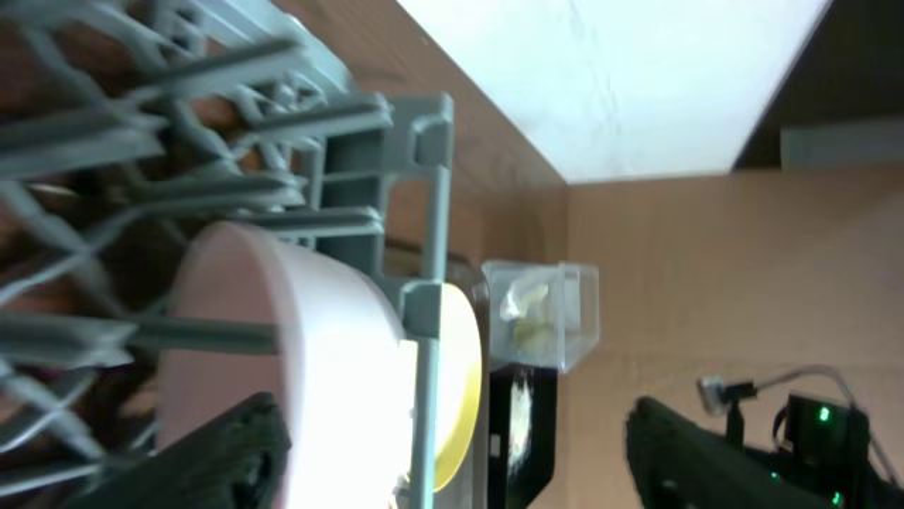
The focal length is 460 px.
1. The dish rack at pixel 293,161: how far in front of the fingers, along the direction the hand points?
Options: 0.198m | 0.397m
0.198m
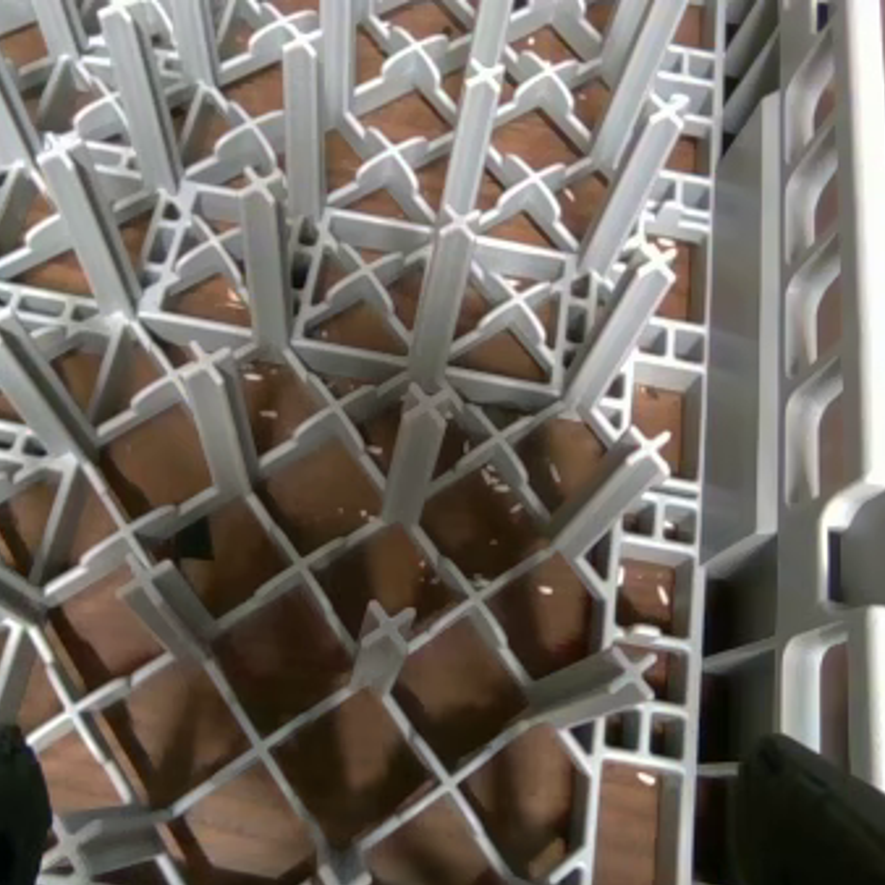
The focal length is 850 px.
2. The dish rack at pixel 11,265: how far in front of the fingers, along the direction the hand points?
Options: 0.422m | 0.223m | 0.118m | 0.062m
0.223m
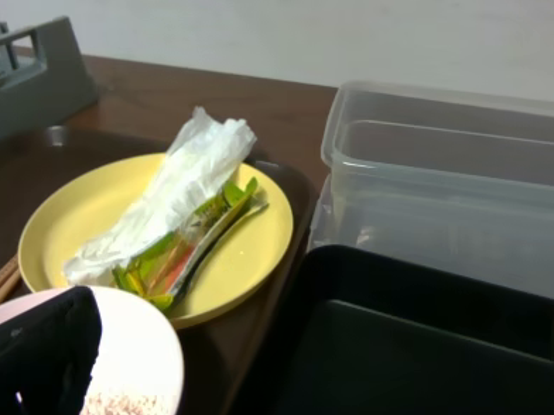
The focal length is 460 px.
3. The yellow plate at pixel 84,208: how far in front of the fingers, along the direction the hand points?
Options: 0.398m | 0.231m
0.231m
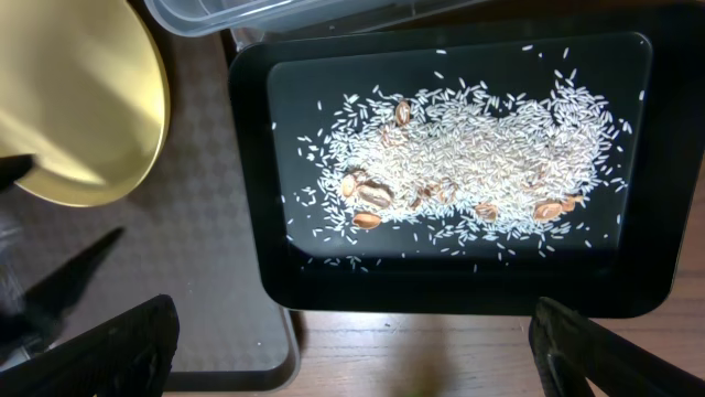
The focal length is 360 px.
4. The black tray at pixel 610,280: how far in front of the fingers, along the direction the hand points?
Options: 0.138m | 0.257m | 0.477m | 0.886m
0.138m
